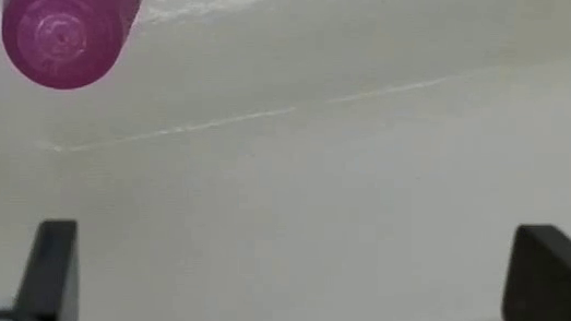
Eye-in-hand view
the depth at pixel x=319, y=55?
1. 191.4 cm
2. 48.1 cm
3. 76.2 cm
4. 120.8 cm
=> 2.
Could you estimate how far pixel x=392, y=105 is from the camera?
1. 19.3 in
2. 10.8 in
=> 1.
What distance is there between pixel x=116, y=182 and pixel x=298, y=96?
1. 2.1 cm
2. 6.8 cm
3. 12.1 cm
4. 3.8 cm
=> 3.
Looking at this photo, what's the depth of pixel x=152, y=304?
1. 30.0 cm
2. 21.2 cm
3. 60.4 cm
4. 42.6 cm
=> 4.
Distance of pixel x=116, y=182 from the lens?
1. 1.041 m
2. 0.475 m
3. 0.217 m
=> 2.
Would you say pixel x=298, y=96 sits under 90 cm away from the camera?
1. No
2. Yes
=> 2.
